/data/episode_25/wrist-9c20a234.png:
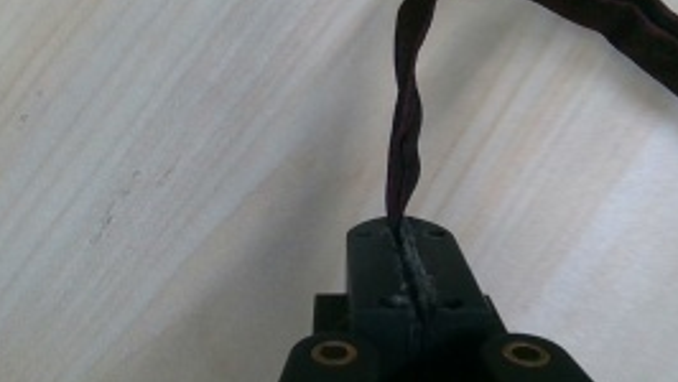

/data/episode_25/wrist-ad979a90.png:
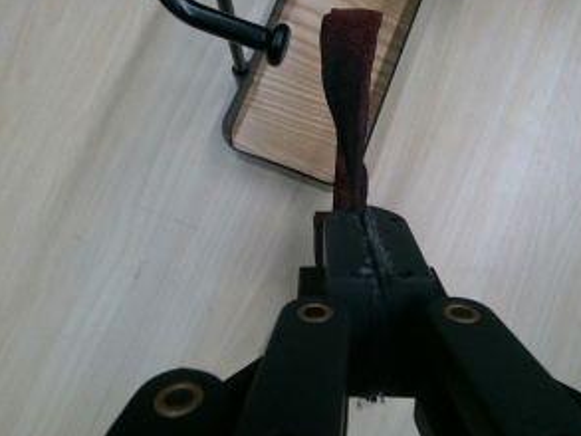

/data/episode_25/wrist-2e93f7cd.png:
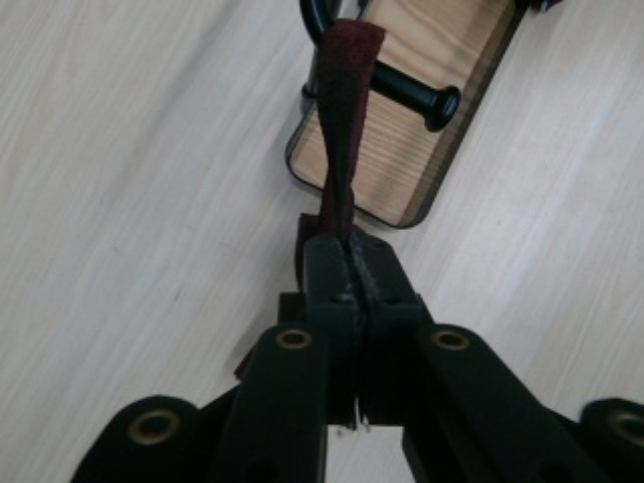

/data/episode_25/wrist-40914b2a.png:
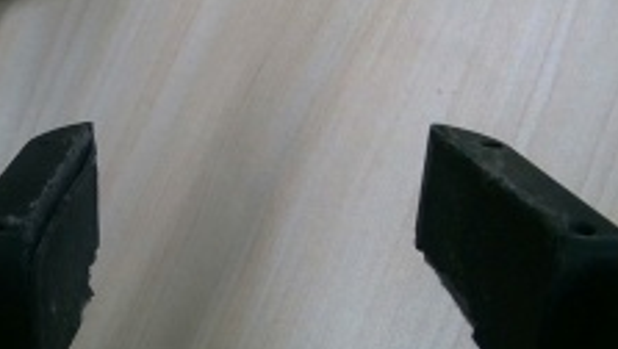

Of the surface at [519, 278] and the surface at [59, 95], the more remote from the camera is the surface at [59, 95].
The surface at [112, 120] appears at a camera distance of 17.2 cm.
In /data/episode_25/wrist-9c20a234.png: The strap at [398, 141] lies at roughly 13.3 cm from the camera.
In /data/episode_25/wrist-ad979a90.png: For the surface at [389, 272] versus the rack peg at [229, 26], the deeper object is the rack peg at [229, 26].
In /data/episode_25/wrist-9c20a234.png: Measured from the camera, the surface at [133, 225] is 13.7 cm away.
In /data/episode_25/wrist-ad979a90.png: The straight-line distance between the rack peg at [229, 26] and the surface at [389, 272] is 9.5 cm.
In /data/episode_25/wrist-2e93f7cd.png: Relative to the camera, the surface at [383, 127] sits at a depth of 30.2 cm.
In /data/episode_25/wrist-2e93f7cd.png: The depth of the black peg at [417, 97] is 10.3 cm.
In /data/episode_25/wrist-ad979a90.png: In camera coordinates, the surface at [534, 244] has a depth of 30.5 cm.
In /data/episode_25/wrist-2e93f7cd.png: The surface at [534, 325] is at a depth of 30.9 cm.
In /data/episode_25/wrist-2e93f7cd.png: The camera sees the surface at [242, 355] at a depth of 29.5 cm.
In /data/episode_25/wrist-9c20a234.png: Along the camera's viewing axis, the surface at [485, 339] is 7.9 cm out.
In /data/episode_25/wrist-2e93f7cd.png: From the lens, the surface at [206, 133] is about 30.2 cm away.
